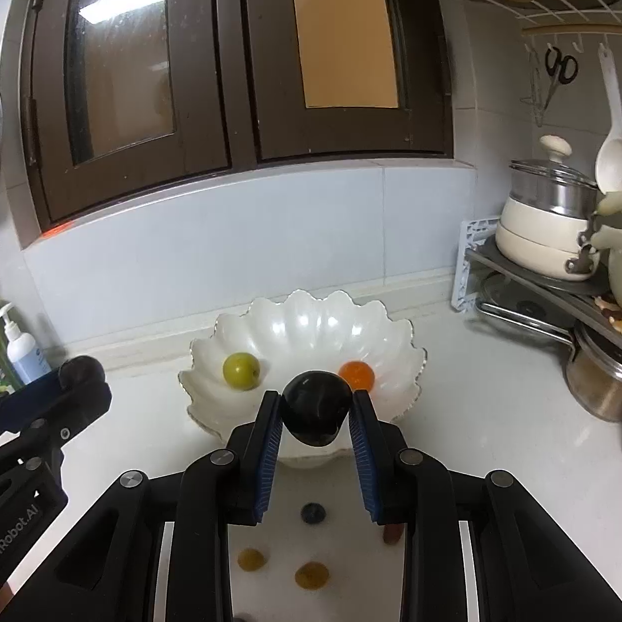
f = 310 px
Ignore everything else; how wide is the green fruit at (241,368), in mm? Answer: About 49 millimetres
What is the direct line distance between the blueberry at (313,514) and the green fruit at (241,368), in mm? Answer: About 195 millimetres
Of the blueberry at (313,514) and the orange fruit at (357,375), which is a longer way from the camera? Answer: The orange fruit
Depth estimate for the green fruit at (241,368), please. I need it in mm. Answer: About 367 millimetres
